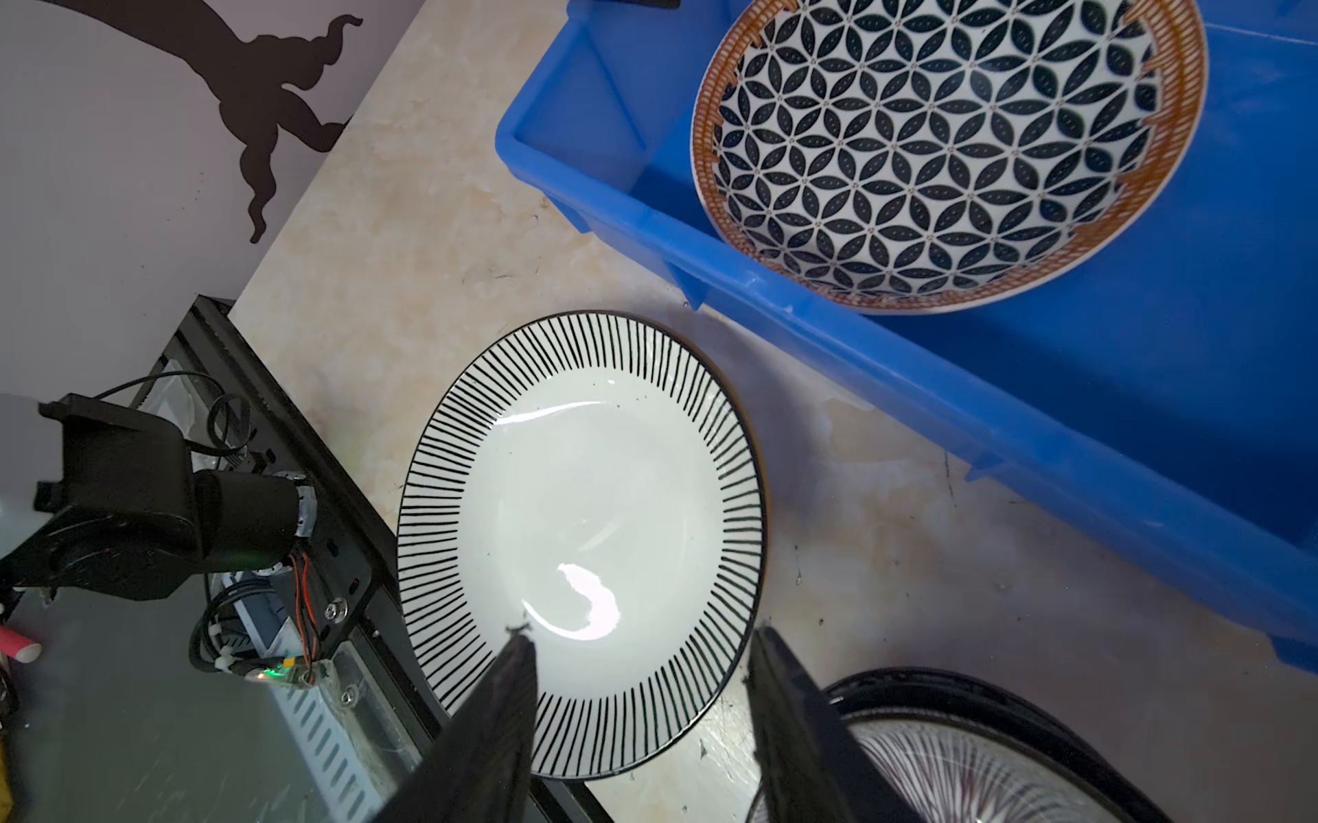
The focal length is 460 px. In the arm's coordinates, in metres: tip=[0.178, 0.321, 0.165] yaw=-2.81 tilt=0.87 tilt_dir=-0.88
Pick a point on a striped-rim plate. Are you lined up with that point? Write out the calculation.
Striped-rim plate: pixel (584, 484)
Spot straight below the gripper: (739, 604)
Error right in the picture ≈ -0.095 m
Error up in the picture ≈ 0.057 m
Picture right, in the arm's axes = (cos(yaw), sin(yaw)) = (cos(-2.81), sin(-2.81)) = (-0.946, -0.326)
Picture up, in the arm's axes = (-sin(yaw), cos(yaw)) = (0.326, -0.946)
Move = error right · picture right + error up · picture up = -0.095 · (-0.946, -0.326) + 0.057 · (0.326, -0.946) = (0.108, -0.023) m
Goal = tip + move = (0.178, 0.321) + (0.108, -0.023) = (0.286, 0.298) m
Distance to move = √(0.108² + (-0.023)²) = 0.110 m
Lined up (within 0.02 m)? 0.110 ≥ 0.02, so no
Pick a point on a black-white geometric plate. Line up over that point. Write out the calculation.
Black-white geometric plate: pixel (941, 142)
Spot straight below the gripper: (739, 604)
Error right in the picture ≈ 0.114 m
Error up in the picture ≈ 0.202 m
Picture right, in the arm's axes = (cos(yaw), sin(yaw)) = (cos(-2.81), sin(-2.81)) = (-0.946, -0.326)
Picture up, in the arm's axes = (-sin(yaw), cos(yaw)) = (0.326, -0.946)
Move = error right · picture right + error up · picture up = 0.114 · (-0.946, -0.326) + 0.202 · (0.326, -0.946) = (-0.042, -0.228) m
Goal = tip + move = (0.178, 0.321) + (-0.042, -0.228) = (0.136, 0.093) m
Distance to move = √((-0.042)² + (-0.228)²) = 0.232 m
Lined up before the move (within 0.02 m)? 0.232 ≥ 0.02, so no
